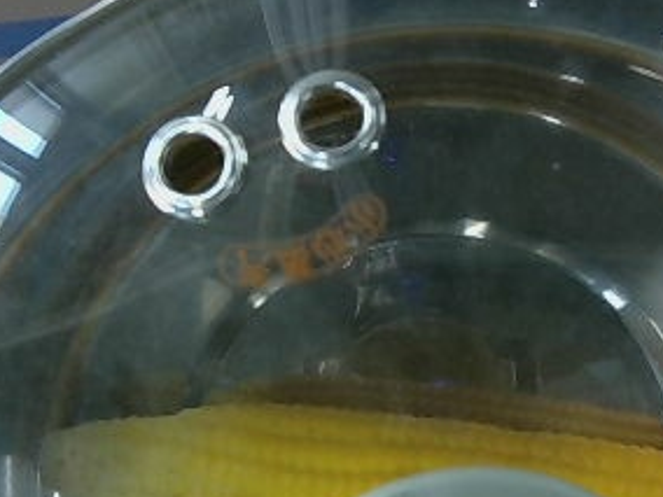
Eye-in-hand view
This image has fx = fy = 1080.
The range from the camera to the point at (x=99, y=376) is 0.234 meters.
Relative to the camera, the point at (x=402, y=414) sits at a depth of 0.244 meters.
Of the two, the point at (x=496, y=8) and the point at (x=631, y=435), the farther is the point at (x=631, y=435).
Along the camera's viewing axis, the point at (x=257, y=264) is 0.243 meters out.
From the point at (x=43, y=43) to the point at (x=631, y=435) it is 0.156 meters.
